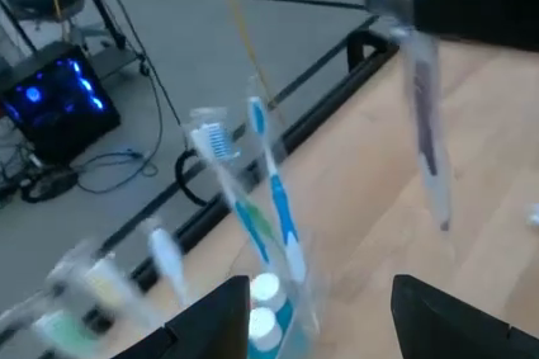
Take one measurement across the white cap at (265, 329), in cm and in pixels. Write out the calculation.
Physical size ≈ 2.8 cm
Edge pixels: (265, 308), (265, 350)
Size in pixels = 350 - 308 = 42 px
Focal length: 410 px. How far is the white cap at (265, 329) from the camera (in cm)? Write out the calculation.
Depth = focal length * physical size / size in pixels = 410 * 2.8 / 42 = 27.3 cm
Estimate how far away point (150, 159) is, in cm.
212.6
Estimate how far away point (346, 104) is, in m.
0.583
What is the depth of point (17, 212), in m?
2.097
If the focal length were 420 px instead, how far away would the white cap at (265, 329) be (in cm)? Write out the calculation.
Depth = focal length * physical size / size in pixels = 420 * 2.8 / 42 = 28.0 cm
